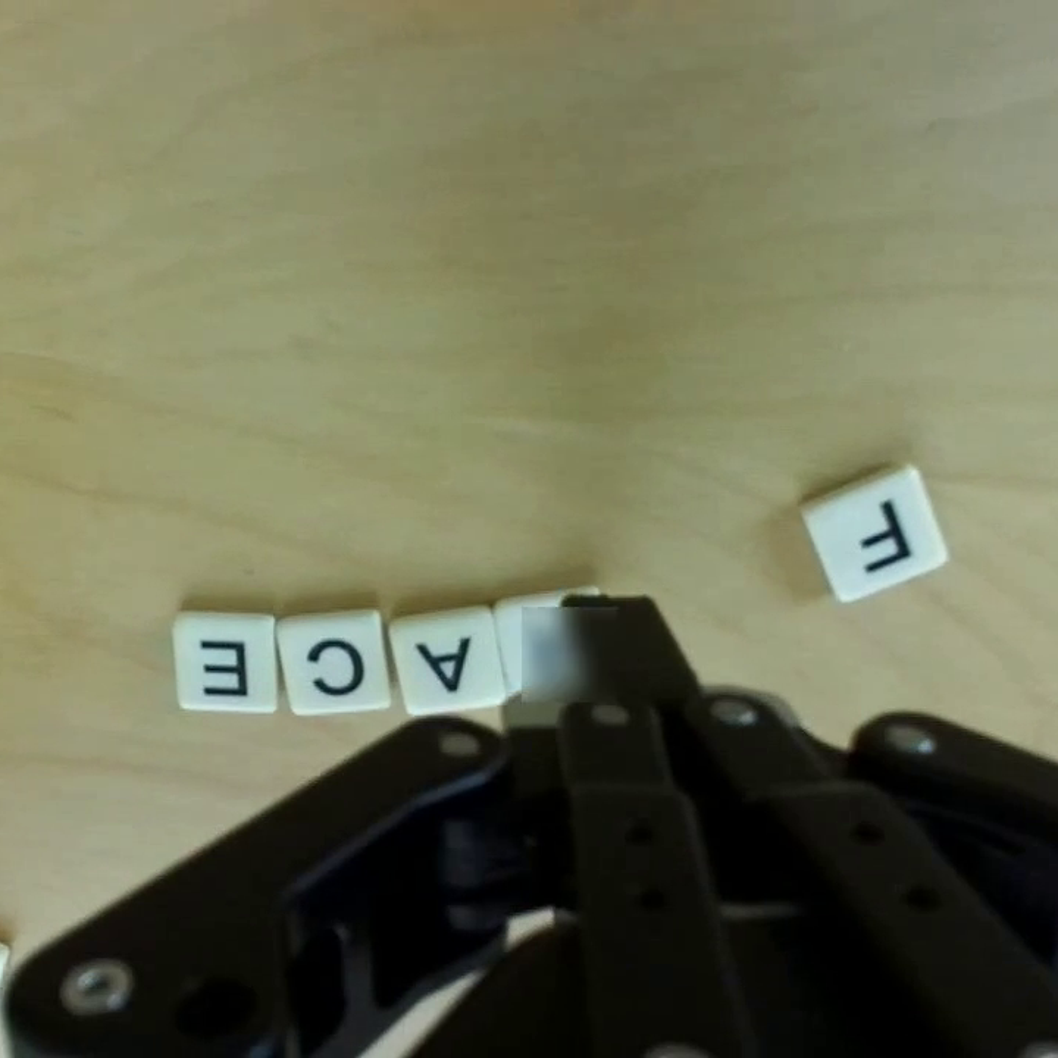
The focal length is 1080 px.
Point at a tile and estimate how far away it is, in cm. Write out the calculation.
Location: (875, 531)
Edges: (857, 483), (896, 585)
Span in pixels = sqrt((896 - 857)^2 + (585 - 483)^2) = 109 px
Actual span ≈ 1.9 cm
Distance from the camera = focal length * actual span / span in pixels = 1080 * 1.9 / 109 = 18.8 cm
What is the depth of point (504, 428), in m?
0.18
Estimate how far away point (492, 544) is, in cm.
18.9
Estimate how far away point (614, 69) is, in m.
0.16
